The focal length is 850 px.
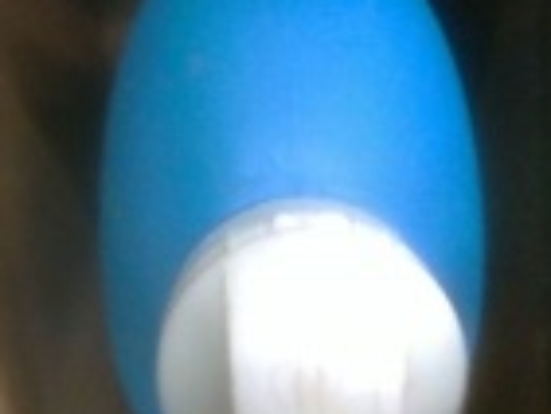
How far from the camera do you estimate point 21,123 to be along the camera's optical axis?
0.153 m

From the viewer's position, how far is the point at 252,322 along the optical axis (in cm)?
6.7

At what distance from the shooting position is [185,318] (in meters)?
0.071

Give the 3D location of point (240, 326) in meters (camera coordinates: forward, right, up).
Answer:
(0.067, -0.003, -0.009)

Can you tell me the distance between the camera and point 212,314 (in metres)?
0.070

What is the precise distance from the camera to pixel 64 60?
0.197m

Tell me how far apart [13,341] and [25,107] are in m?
0.049

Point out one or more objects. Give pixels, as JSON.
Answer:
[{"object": "bottle", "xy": [287, 173]}]

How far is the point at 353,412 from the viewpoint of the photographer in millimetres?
67

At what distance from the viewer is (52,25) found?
0.190 m

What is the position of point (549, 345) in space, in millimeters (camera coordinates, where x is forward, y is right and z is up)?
(143, 44, -23)

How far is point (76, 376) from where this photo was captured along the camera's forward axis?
0.164m

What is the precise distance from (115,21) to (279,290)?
0.206 m
